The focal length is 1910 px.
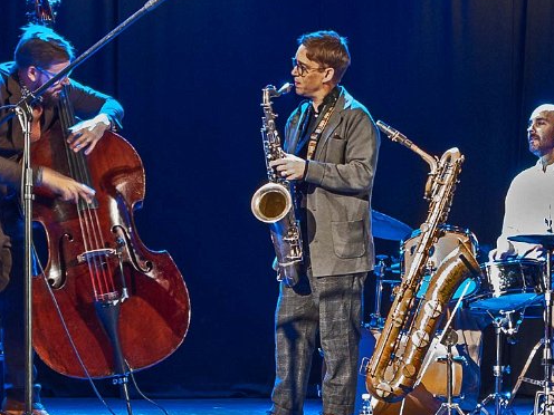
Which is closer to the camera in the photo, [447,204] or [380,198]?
[447,204]

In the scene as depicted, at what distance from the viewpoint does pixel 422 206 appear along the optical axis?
508 inches

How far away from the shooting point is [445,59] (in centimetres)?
1300

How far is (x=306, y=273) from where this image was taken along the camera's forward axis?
859 cm

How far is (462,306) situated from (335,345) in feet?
5.31

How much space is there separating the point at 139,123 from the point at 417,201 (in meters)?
1.95

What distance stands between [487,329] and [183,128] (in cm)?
249

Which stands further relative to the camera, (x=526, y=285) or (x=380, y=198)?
(x=380, y=198)

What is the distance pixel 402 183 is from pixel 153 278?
4.98 metres

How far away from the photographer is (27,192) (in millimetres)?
6385

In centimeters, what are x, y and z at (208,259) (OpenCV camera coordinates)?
(-46, 35, 1280)

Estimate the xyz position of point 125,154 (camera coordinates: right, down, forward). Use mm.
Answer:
(-669, -235, 8465)

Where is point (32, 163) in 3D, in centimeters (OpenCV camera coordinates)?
(-107, -19, 838)

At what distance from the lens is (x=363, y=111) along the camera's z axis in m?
8.63

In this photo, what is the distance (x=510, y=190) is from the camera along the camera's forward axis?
1131cm

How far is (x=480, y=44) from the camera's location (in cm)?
1305

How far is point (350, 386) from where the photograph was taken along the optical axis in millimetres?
8435

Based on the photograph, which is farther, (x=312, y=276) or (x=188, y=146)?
(x=188, y=146)

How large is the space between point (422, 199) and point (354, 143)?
4.46 metres

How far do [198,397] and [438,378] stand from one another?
10.8ft

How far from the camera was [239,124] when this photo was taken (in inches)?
504
